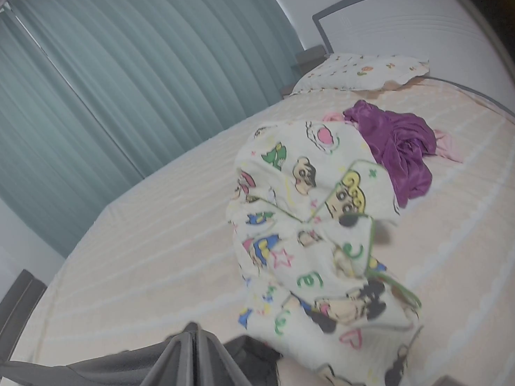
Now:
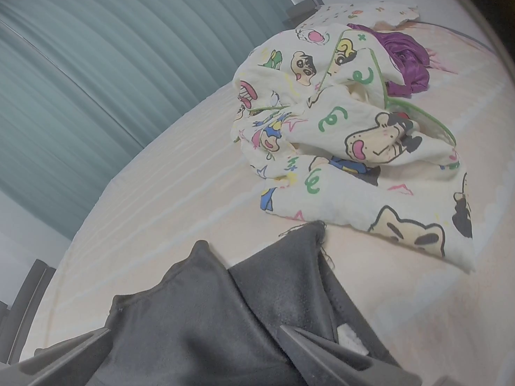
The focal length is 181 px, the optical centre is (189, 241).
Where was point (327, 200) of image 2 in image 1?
[286, 344]
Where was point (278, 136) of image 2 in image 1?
[263, 263]
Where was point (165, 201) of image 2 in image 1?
[158, 269]
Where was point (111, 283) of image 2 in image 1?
[102, 340]
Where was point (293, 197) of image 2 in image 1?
[263, 328]
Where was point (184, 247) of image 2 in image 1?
[172, 333]
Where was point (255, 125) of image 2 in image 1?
[248, 221]
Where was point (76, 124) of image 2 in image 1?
[81, 144]
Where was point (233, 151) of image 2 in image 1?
[225, 234]
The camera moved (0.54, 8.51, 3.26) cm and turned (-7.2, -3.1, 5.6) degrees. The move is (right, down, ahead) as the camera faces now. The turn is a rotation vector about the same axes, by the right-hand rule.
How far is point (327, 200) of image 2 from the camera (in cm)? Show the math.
Match in image 1: (286, 344)
Lens distortion: too large to triangulate
Depth ≈ 9.6 cm
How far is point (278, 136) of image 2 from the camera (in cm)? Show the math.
Match in image 1: (263, 263)
Lens distortion: too large to triangulate
Depth ≈ 13.7 cm
